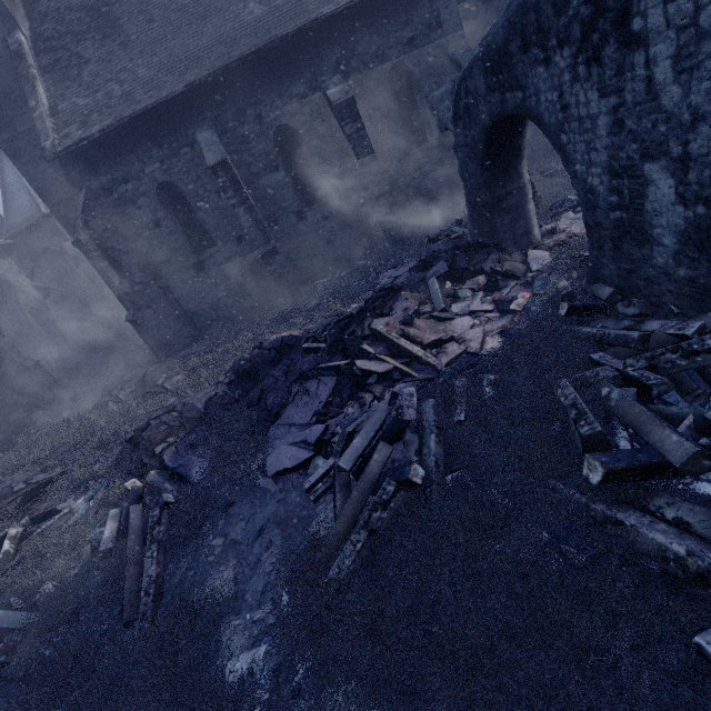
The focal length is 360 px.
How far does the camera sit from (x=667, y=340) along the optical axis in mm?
3904

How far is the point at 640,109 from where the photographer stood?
11.6 feet

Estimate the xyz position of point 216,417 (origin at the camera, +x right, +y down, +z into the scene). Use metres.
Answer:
(-2.87, 1.27, 7.31)

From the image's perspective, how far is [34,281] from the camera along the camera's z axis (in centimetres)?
1942

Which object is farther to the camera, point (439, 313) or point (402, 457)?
point (439, 313)

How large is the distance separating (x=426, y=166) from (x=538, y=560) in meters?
13.4

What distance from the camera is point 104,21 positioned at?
451 inches

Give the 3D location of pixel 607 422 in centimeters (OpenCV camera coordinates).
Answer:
(259, 69, 366)

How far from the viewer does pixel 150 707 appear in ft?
10.2

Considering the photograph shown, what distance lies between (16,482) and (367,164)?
12914mm

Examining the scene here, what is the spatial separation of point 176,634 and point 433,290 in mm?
6799

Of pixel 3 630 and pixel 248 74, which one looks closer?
pixel 3 630

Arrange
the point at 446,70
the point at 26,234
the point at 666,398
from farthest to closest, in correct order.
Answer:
the point at 26,234 > the point at 446,70 > the point at 666,398

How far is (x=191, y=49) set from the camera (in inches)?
431

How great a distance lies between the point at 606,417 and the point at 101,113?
15.0 meters

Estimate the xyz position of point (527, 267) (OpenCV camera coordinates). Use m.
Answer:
(3.63, -1.87, 7.52)

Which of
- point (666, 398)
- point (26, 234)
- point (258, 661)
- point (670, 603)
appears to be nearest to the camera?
point (670, 603)

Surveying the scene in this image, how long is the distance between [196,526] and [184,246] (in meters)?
10.6

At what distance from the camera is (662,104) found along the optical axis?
3.34 metres

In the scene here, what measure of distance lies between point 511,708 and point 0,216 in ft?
111

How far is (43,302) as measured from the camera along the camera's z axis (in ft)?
63.1

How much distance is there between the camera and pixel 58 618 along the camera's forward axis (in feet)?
14.6

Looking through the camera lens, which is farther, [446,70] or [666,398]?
[446,70]
